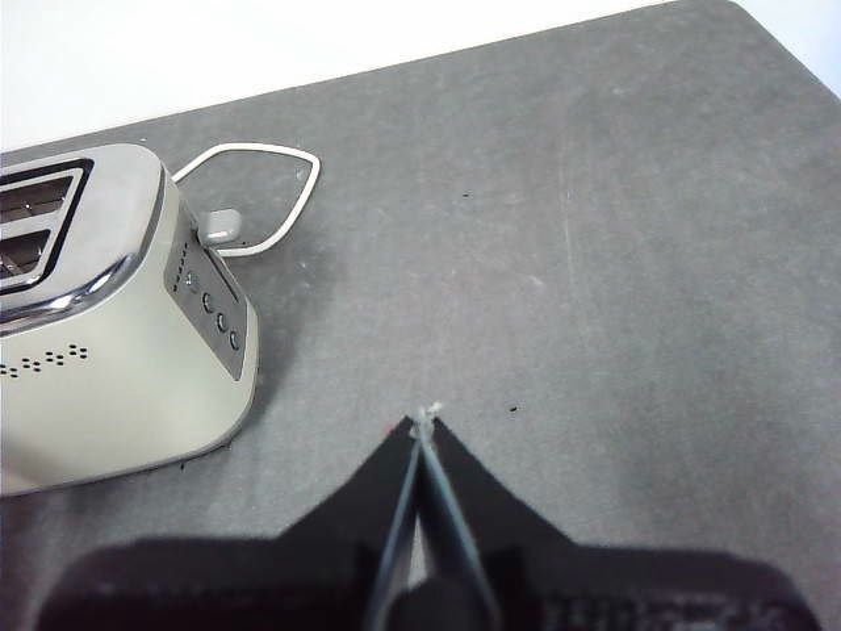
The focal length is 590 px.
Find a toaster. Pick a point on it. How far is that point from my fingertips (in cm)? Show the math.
Where the fingertips would meet: pixel (430, 427), depth ~ 13.4 cm
Toaster: pixel (107, 342), depth ~ 32.7 cm
Ahead = object depth - fingertip depth = 32.7 - 13.4 = 19.3 cm
Right of the fingertips ~ -17.8 cm
Down from the fingertips ~ -1.0 cm
Distance = sqrt(ahead**2 + right**2 + down**2) = sqrt(19.3**2 + (-17.8)**2 + (-1.0)**2) = 26.3 cm
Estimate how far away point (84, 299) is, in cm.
31.1
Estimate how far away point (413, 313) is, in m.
0.494
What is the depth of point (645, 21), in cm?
71.7
